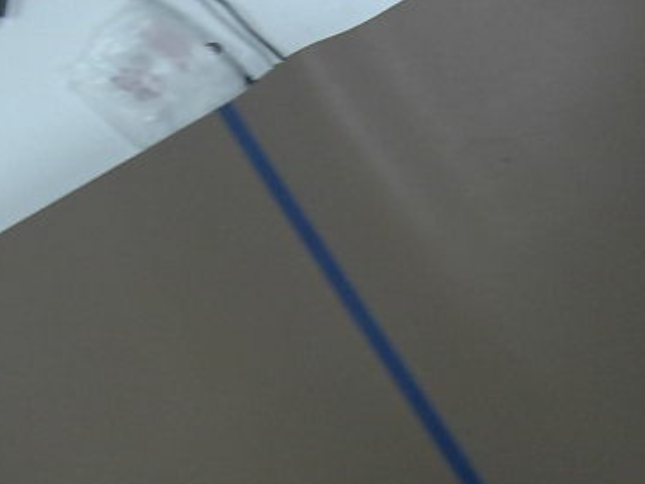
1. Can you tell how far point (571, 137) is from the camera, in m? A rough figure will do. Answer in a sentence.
In camera coordinates, point (571, 137) has a depth of 0.48 metres.
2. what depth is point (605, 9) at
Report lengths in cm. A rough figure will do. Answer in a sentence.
Point (605, 9) has a depth from the camera of 50 centimetres.
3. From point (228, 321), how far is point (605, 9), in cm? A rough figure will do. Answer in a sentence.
In the real scene, point (228, 321) and point (605, 9) are separated by 29 centimetres, point to point.
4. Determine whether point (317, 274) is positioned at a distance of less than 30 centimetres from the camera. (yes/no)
No.
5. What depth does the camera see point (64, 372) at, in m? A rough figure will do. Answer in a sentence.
The range from the camera to point (64, 372) is 0.46 metres.
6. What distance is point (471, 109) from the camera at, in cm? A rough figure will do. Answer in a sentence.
The depth of point (471, 109) is 49 centimetres.
